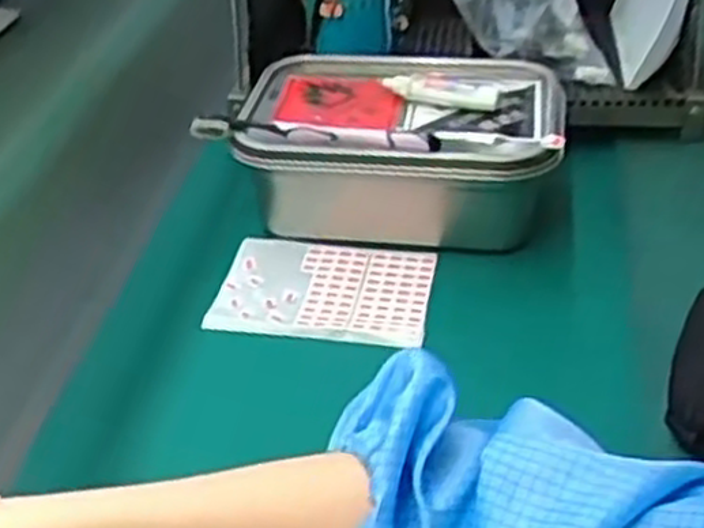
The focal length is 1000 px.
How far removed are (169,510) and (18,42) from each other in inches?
42.04

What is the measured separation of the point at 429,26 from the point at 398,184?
45.5 cm

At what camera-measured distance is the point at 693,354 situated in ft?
2.010

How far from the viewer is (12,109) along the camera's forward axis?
109.5 centimetres

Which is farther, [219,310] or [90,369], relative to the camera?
[90,369]

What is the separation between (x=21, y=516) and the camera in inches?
14.21

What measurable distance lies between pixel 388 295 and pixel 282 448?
20.5 cm

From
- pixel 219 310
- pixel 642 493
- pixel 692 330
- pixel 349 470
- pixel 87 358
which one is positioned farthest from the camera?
pixel 87 358

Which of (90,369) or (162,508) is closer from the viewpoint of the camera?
(162,508)

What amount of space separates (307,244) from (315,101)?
0.382 ft

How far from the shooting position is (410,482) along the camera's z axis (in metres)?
0.393

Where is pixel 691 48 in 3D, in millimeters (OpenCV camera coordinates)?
(296, -189, 885)

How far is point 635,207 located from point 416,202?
0.693ft

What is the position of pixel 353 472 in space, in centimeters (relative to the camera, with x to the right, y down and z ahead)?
(0.1, 8.6, 41.1)

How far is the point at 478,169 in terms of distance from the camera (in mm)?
722

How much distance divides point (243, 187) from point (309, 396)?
0.199 meters

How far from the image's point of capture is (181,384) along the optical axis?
0.832 meters

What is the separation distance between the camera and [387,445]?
387mm

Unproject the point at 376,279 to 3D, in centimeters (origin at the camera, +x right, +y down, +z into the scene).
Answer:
(1.9, 1.2, 76.6)

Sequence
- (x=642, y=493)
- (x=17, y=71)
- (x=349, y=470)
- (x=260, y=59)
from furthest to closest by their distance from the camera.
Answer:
(x=17, y=71), (x=260, y=59), (x=349, y=470), (x=642, y=493)

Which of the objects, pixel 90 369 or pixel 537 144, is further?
pixel 90 369

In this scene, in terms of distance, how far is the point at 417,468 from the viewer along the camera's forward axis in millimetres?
390

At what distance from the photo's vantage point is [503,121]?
768 millimetres
